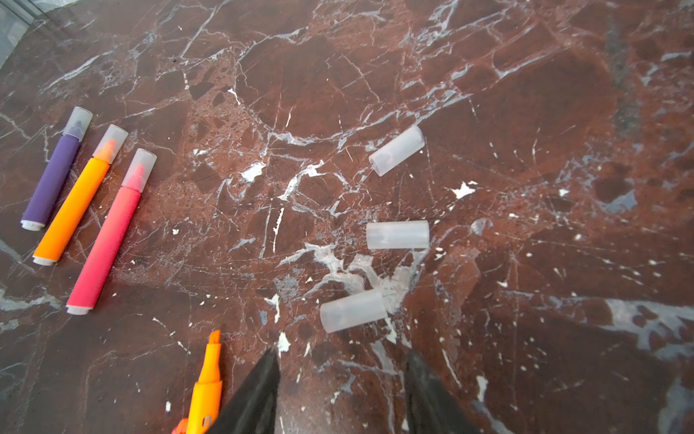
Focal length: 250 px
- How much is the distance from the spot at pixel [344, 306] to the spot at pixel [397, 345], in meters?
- about 0.035 meters
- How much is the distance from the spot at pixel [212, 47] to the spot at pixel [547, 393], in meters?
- about 0.388 meters
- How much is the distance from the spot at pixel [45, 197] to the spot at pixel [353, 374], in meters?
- about 0.337 meters
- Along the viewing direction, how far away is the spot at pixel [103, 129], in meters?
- about 0.272 meters
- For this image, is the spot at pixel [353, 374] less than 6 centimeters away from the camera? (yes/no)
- no
